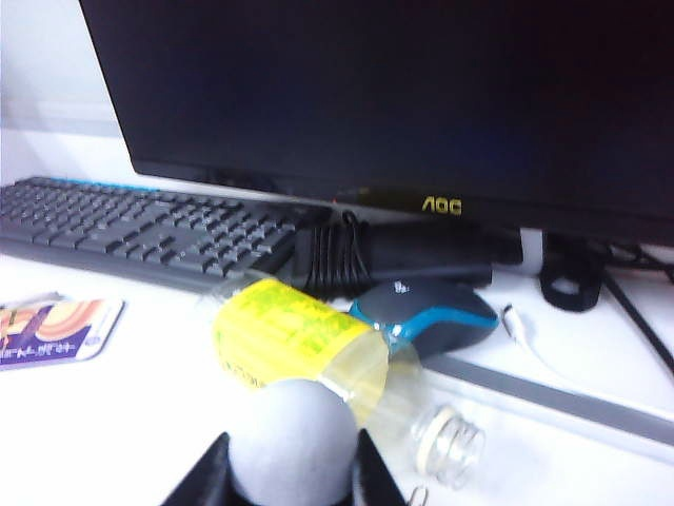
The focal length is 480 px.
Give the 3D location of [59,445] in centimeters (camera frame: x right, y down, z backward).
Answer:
(-16.2, 11.1, -27.5)

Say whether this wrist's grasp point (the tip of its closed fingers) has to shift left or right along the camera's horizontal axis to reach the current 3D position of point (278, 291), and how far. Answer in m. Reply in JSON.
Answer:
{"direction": "left", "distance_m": 0.029}

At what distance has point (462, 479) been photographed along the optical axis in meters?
0.210

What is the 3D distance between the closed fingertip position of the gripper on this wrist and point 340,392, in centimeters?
12.5

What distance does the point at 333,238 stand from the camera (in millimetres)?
370

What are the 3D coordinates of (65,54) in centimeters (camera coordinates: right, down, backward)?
(-30.1, -21.4, -52.1)

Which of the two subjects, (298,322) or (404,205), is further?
(404,205)

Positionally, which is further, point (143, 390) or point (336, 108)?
point (143, 390)

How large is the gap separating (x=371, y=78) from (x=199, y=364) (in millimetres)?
211

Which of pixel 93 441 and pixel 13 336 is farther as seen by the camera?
pixel 13 336

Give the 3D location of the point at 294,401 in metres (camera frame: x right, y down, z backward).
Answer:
(-0.009, 0.028, -0.090)

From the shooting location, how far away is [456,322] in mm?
282

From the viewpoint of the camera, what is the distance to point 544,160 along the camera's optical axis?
0.239m

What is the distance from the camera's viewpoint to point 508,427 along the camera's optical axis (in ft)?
0.828

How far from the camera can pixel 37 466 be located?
0.864 ft

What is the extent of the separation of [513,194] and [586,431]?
126 millimetres

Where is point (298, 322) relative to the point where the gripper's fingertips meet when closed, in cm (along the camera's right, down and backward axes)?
(-1.5, 0.0, -15.7)

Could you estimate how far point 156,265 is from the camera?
387 mm

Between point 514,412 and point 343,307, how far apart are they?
13.7 cm

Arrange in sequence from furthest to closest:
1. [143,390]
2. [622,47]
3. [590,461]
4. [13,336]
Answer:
[13,336]
[143,390]
[590,461]
[622,47]

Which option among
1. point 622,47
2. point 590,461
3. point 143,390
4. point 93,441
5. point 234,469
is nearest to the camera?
point 234,469

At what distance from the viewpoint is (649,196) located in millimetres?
225

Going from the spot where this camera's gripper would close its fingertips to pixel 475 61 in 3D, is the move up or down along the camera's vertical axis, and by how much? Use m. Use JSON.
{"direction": "up", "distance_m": 0.128}

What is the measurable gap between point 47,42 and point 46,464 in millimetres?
464

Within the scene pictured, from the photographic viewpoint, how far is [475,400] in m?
0.269

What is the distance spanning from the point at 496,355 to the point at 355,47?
0.197 m

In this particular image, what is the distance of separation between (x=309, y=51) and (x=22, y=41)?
461 millimetres
